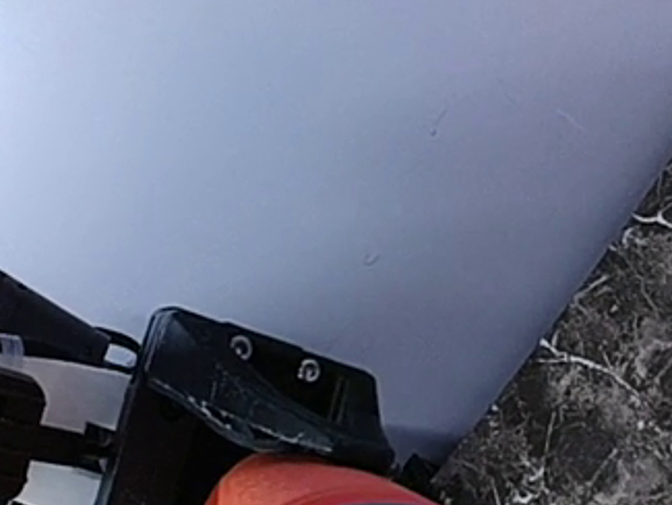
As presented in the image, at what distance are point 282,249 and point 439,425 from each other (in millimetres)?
267

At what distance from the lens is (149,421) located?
0.19m

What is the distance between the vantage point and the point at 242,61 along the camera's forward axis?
24.48 inches

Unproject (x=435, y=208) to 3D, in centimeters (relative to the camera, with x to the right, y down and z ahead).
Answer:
(9.8, -4.4, 69.2)

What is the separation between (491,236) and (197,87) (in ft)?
1.07

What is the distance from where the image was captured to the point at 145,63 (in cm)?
60.5

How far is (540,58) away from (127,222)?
1.420 feet

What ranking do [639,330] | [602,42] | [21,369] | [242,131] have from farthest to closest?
[602,42] > [242,131] > [639,330] > [21,369]

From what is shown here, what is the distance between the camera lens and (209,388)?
6.59 inches

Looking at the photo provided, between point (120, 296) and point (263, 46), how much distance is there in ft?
0.88

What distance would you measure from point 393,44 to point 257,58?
12.8 centimetres

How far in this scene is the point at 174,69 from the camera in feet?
2.01

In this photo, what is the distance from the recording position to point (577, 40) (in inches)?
26.58

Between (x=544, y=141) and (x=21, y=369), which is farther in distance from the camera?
(x=544, y=141)

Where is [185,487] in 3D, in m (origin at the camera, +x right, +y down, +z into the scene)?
(-0.043, 0.066, 0.191)

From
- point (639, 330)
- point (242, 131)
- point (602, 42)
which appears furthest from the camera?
point (602, 42)

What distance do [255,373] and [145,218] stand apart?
19.73 inches

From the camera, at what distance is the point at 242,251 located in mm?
668

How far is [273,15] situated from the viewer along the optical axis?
2.022ft

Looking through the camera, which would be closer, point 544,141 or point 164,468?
point 164,468

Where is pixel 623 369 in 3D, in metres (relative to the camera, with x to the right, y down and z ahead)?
(0.252, 0.102, 0.581)

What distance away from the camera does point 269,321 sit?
691 mm

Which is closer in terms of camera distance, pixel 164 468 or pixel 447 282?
pixel 164 468
